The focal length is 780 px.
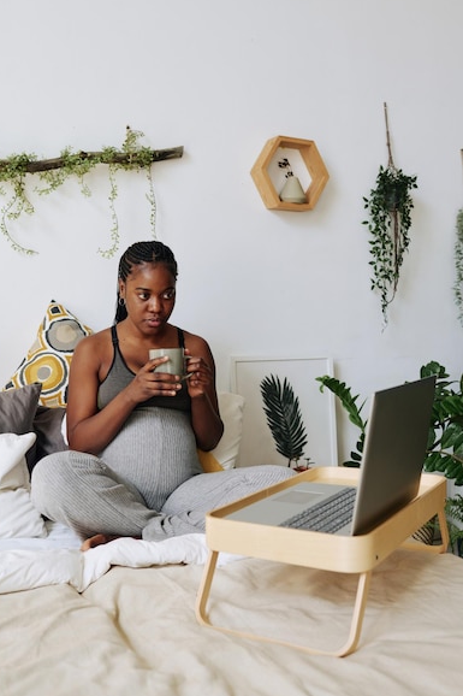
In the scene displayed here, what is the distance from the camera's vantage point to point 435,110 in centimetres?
350

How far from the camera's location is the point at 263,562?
1699 millimetres

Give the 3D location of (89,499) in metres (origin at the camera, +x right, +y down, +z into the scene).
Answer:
(-0.36, 0.39, 1.98)

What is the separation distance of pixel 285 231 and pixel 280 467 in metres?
1.35

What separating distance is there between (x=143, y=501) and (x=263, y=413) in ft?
3.34

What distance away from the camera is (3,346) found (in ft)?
9.04

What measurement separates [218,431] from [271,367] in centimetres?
76

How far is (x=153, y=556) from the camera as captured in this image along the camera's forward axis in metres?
1.74

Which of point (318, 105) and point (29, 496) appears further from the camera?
point (318, 105)

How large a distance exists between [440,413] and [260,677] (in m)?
1.62

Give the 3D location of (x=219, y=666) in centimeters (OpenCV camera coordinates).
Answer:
(-2, 49, 119)

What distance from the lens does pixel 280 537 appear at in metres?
1.29

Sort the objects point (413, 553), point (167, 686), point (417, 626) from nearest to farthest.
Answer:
point (167, 686) < point (417, 626) < point (413, 553)

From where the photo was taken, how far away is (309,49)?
325cm

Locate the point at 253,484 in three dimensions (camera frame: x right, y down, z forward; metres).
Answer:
(0.06, 0.36, 2.07)

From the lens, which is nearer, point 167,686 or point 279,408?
point 167,686

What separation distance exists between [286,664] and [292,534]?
7.8 inches

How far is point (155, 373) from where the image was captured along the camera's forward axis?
2094 mm

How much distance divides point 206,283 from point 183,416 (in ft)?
2.67

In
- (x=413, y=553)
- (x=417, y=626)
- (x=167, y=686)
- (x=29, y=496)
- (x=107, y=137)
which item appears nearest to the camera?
(x=167, y=686)

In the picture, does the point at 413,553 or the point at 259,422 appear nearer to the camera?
the point at 413,553

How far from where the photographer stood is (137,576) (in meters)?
1.66

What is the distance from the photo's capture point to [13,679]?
1.16m
